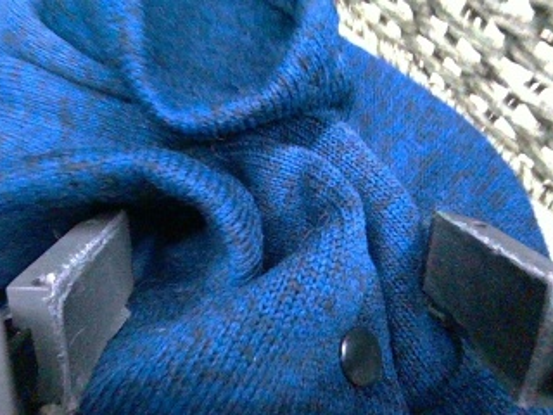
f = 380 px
### Distance from the surface at (379, 320) to the surface at (527, 234)? Tell me briefly.
Estimated: 5.3 centimetres.

### What's the depth to the surface at (351, 381)? Tell me briefly.
Maybe 7.5 centimetres.

### How far back from the lens is the surface at (457, 234)? Tell me briefly.
Maybe 8.4 centimetres.

### From this vantage point, how far off is the surface at (379, 320)? Tell me briefly.
It's 8.2 centimetres away.

### Distance from camera to the surface at (277, 191): does it exceed 20 centimetres? Yes or no?
No.

### camera to the surface at (6, 253) distance pls
Tell me briefly.
Its depth is about 8.3 centimetres.

### Check: the surface at (527, 234) nearer than 14 centimetres to camera? Yes or no?
Yes.

